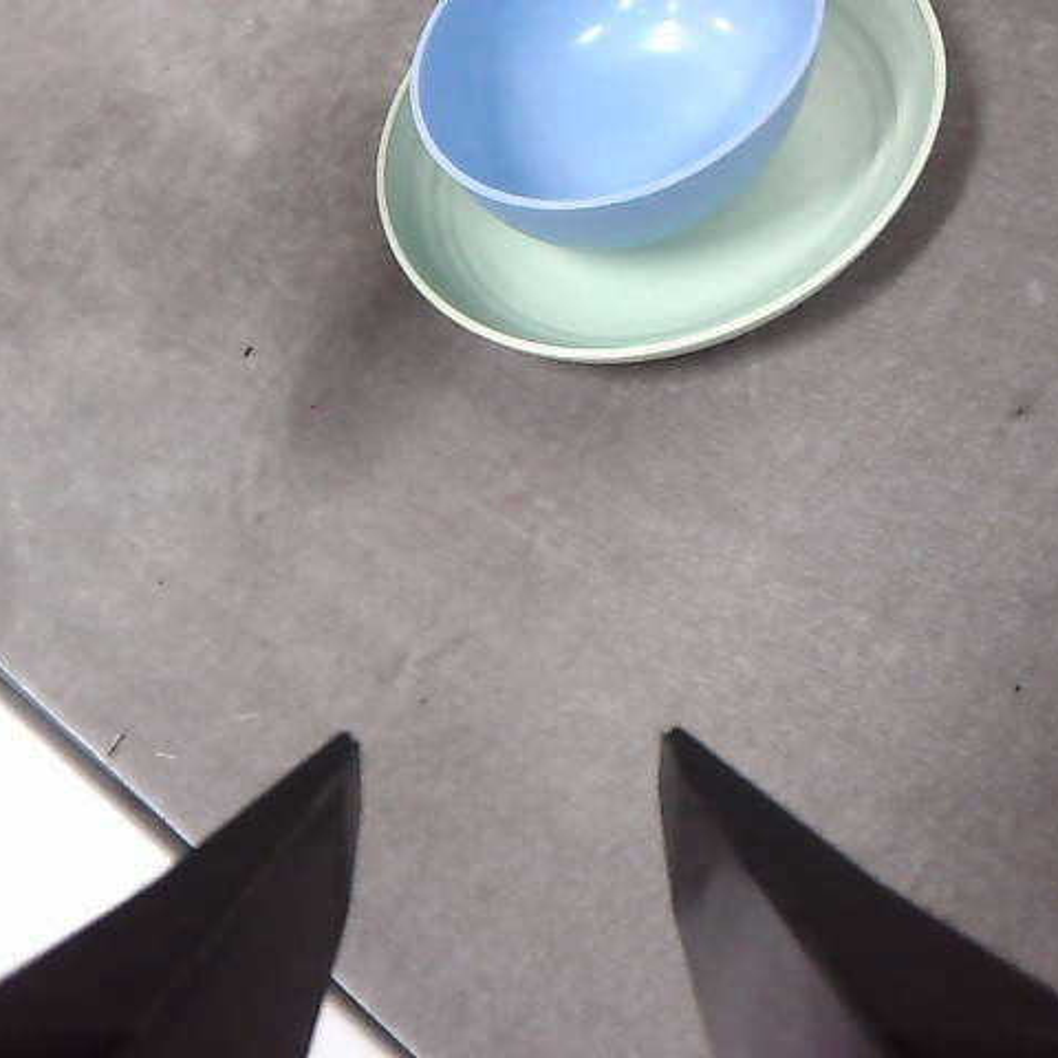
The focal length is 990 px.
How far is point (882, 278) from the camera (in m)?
0.327
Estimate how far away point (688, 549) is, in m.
0.313
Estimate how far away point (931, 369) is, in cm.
31.0
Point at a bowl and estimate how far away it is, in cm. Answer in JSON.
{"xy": [609, 111], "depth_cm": 37.5}
